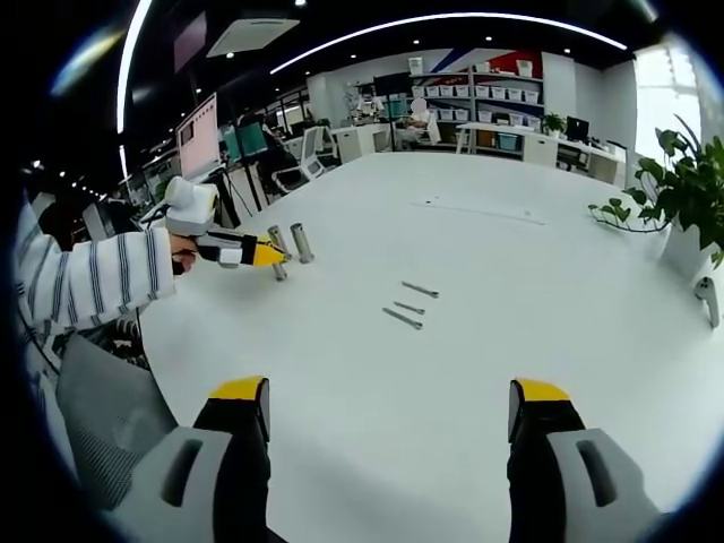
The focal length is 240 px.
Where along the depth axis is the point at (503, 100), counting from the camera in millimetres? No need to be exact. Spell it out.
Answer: Three thousand three hundred four millimetres.
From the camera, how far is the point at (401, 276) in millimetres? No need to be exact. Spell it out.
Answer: Three hundred twenty-one millimetres.
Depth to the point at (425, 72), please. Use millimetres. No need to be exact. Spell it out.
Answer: Three thousand seven hundred eighty millimetres.
